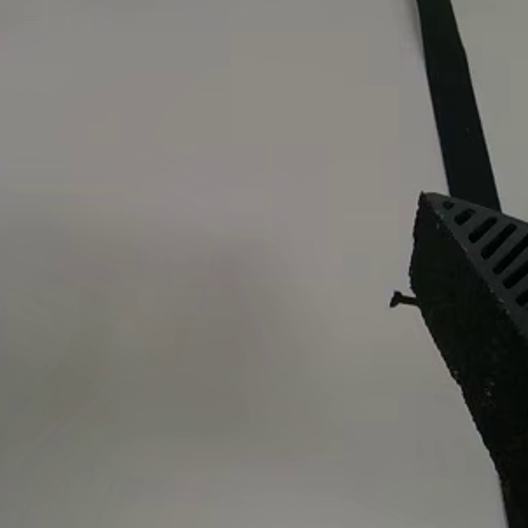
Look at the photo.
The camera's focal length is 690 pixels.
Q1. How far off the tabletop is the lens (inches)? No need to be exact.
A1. 11

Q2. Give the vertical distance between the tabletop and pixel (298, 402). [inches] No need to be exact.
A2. 0

